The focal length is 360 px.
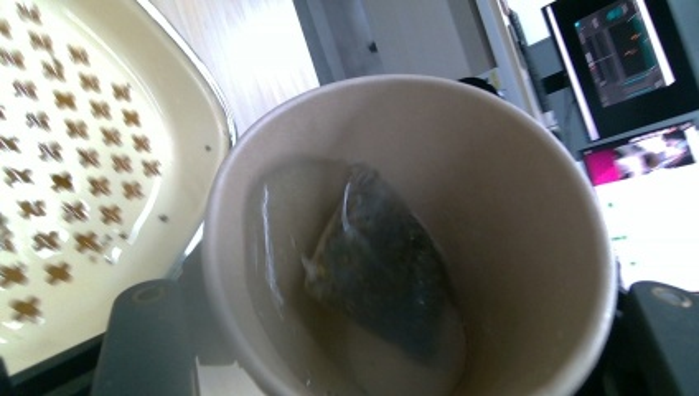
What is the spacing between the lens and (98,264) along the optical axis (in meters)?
0.12

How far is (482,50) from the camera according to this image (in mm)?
1406

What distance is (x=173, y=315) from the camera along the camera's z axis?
60 millimetres

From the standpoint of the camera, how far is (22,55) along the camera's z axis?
125mm

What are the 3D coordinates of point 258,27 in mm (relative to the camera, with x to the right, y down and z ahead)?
(-96, -181, 379)

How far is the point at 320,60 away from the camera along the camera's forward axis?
1599mm

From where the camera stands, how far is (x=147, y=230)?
14.0cm

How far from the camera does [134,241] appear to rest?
136 mm

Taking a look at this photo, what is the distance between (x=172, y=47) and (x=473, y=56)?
1494 millimetres

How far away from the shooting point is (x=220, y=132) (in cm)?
15.2

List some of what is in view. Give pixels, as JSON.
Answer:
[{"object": "wet tea bag", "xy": [379, 264]}, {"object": "paper cup", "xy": [412, 240]}]

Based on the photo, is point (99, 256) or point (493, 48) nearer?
point (99, 256)

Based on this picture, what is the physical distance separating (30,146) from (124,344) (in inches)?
4.17

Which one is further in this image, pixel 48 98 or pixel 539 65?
pixel 539 65

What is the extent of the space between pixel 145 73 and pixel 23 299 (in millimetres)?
95

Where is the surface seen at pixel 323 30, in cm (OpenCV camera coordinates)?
(-11.8, -78.8, 168.7)

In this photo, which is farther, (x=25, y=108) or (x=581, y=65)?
(x=581, y=65)

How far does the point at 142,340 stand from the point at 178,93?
4.93 inches
